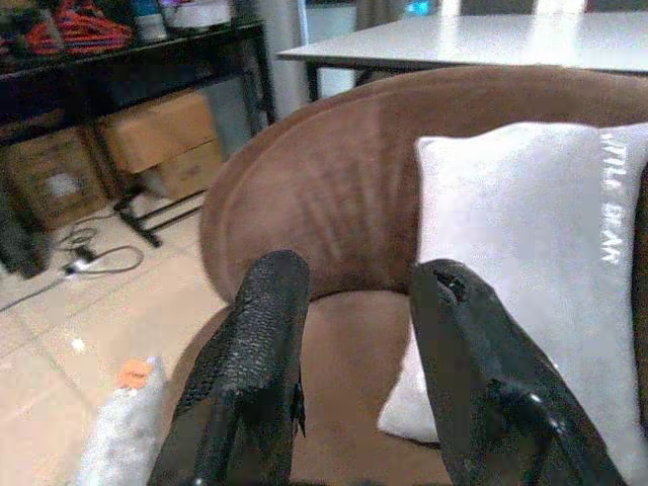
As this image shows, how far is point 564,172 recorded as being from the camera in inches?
18.68

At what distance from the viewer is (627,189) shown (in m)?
0.461

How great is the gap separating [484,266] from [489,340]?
424 millimetres

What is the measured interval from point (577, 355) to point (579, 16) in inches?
42.76

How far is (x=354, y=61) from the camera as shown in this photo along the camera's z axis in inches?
35.31

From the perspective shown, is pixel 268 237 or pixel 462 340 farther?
pixel 268 237

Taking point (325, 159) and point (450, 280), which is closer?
point (450, 280)

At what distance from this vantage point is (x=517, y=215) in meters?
0.468

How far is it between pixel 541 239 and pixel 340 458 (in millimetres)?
338

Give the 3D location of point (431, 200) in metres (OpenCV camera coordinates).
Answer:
(0.138, -0.055, 0.554)

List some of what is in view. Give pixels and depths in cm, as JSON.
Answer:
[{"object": "pillow", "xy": [547, 264], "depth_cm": 44.4}]

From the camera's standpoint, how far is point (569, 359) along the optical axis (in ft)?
1.389

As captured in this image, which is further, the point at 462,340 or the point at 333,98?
the point at 333,98

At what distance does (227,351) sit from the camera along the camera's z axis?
0.208 ft

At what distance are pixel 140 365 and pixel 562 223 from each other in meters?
0.666

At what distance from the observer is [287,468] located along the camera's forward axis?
71 mm

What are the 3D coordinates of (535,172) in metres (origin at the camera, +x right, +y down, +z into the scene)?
(0.242, -0.081, 0.484)

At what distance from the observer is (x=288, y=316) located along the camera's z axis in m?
0.071
